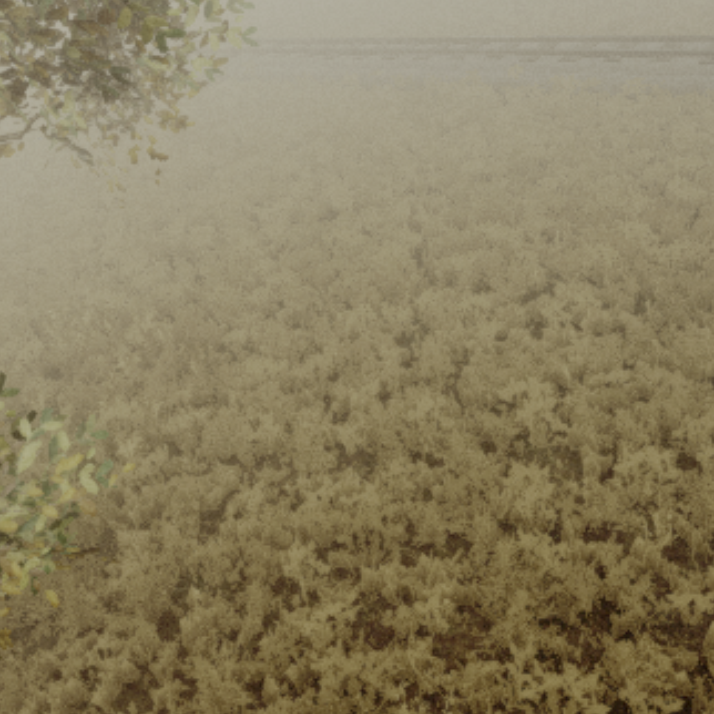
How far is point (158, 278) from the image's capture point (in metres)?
13.4

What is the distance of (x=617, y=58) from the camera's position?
19463mm

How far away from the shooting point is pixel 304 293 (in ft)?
40.2

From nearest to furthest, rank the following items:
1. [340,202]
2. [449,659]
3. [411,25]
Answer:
1. [449,659]
2. [340,202]
3. [411,25]

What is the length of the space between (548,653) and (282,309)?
6685mm

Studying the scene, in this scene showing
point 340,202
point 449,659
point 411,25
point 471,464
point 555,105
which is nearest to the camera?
point 449,659

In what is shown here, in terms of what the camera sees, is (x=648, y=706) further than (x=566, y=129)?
No

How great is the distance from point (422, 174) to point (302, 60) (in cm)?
1106

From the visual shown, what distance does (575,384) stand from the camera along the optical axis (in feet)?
31.7

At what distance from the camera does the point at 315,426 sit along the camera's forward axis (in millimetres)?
9594

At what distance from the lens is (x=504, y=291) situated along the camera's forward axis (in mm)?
11544

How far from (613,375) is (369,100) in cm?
1438

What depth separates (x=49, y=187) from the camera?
17882mm

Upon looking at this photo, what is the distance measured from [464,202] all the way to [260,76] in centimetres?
1366

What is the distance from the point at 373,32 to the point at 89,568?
26336 mm

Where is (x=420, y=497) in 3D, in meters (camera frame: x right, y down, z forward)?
(0.71, 1.55, 8.77)

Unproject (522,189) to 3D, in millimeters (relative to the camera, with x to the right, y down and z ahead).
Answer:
(3379, -3532, 14449)

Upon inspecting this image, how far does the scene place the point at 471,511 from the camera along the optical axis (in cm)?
838

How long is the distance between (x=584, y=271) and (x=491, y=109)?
8.94 metres

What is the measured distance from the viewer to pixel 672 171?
46.0ft

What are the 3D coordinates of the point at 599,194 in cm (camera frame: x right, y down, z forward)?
(466, -323, 1361)

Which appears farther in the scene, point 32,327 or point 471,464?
point 32,327

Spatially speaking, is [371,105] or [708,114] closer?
[708,114]
